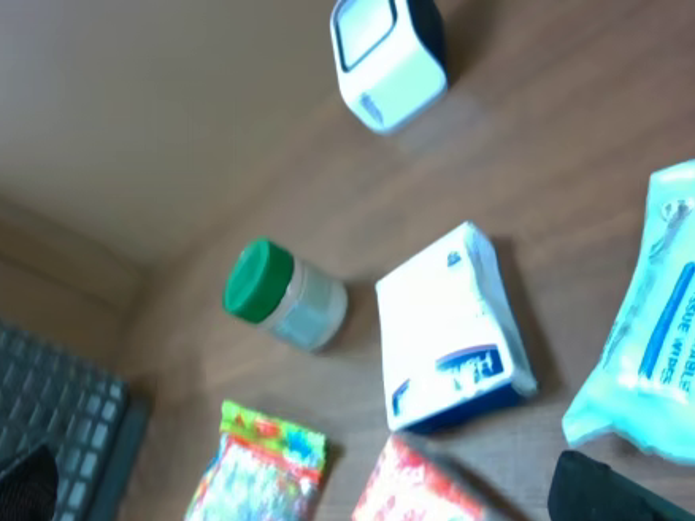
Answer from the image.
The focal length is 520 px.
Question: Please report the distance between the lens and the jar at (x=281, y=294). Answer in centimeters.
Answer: It's about 37.9 cm away.

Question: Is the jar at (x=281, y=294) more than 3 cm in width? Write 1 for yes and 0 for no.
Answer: 1

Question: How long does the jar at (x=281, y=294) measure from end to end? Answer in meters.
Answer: 0.096 m, roughly.

